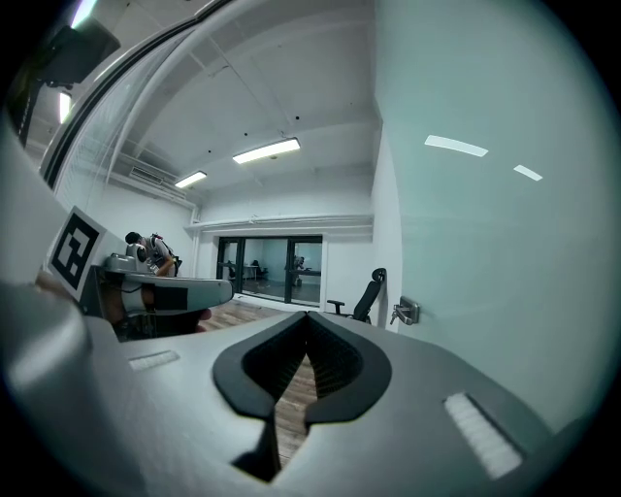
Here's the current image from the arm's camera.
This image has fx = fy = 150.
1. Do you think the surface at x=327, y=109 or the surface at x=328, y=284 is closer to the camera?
the surface at x=327, y=109
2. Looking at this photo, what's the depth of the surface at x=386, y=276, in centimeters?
roughly 136 centimeters
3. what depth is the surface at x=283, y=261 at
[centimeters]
roughly 345 centimeters
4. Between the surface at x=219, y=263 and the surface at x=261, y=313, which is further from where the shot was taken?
the surface at x=219, y=263
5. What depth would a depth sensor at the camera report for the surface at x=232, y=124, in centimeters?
roughly 182 centimeters
